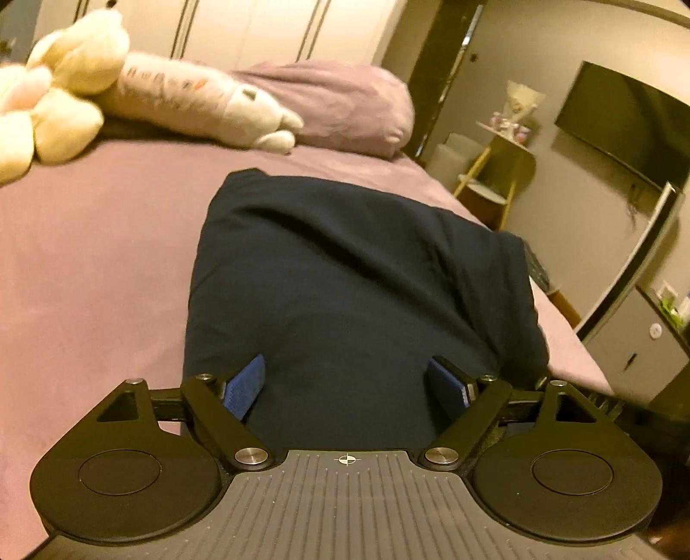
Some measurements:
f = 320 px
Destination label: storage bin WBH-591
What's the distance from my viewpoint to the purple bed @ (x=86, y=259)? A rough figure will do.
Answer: Close to 26 cm.
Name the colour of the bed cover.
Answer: The bed cover is a dusty pink or mauve colour.
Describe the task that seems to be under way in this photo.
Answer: A gripper seems to be handling or folding a dark piece of fabric laid on a bed.
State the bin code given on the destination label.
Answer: WBH-591
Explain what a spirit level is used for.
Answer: A spirit level is used to check whether a surface is perfectly horizontal or vertical.
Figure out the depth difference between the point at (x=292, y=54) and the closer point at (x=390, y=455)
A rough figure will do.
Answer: Just about 155 cm.
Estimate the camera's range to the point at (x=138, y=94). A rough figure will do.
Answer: About 46 cm.
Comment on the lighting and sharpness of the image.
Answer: The room has warm, fairly dim indoor lighting, and the picture looks slightly soft.
